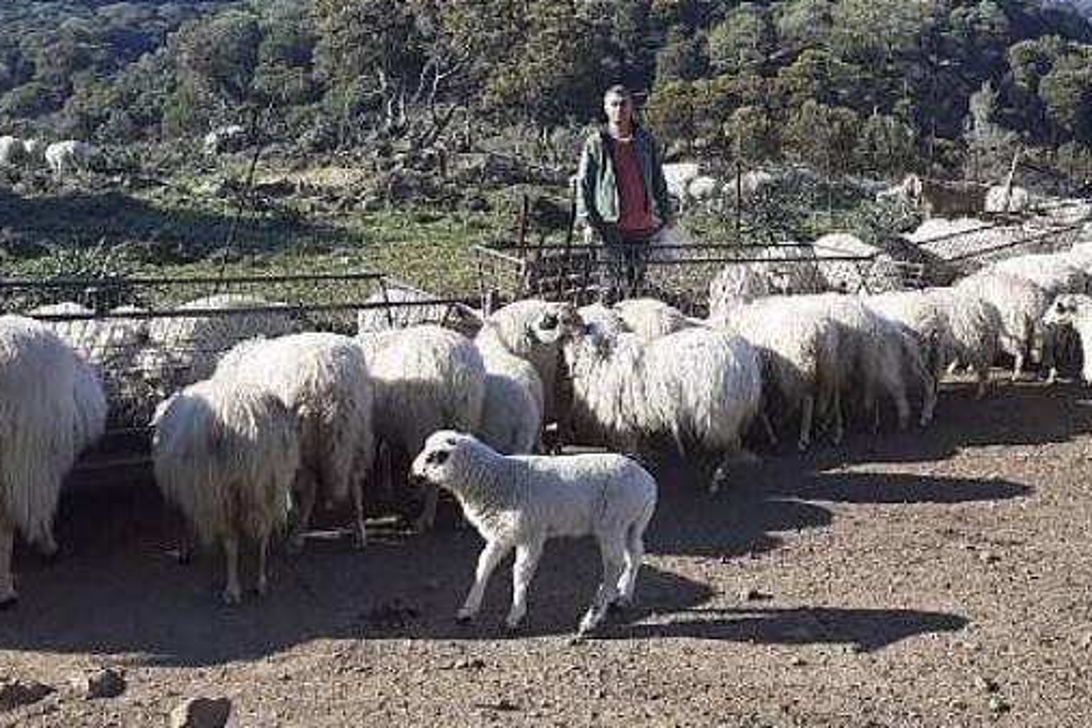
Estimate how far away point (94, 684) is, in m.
5.309
